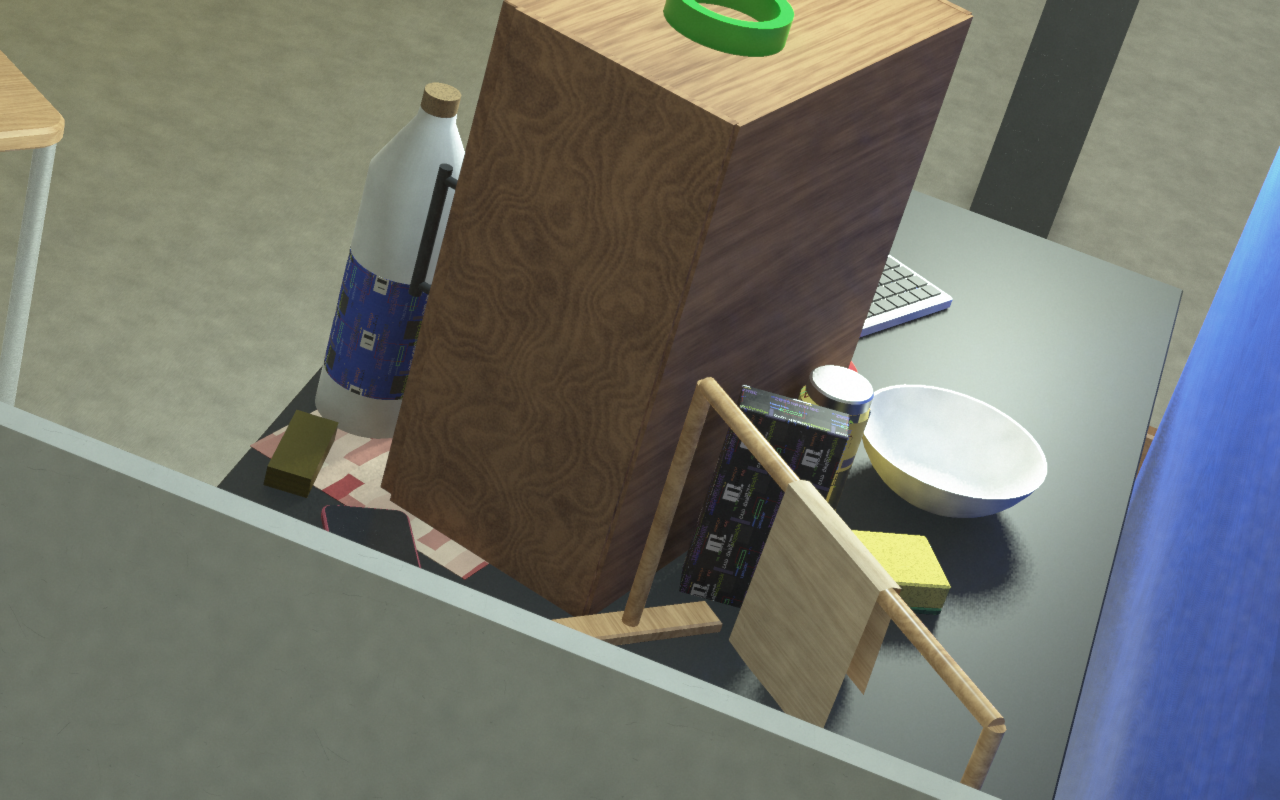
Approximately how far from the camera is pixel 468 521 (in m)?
2.155

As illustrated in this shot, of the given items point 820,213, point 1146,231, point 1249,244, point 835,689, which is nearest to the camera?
point 835,689

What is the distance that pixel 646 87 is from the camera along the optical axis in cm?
192.3

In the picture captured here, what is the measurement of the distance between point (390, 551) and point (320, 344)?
1929 mm

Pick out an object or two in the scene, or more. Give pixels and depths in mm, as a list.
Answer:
- block [301,453]: 2185 mm
- bowl [951,451]: 2473 mm

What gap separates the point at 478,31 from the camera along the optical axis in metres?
5.099

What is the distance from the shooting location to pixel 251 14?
4906 millimetres

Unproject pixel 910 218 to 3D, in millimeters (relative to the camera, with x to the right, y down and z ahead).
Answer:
(293, -197, 2890)

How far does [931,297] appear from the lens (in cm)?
271.7

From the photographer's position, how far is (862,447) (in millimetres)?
2462

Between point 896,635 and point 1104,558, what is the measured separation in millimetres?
283

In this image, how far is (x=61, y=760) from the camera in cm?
155.5

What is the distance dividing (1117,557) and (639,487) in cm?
95.6

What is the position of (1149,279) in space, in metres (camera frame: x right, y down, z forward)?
(0.557, -0.132, 2.917)

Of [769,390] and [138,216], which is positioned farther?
[138,216]

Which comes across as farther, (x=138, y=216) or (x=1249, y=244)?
(x=138, y=216)

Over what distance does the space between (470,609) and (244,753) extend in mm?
183

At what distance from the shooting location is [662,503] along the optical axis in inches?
80.93
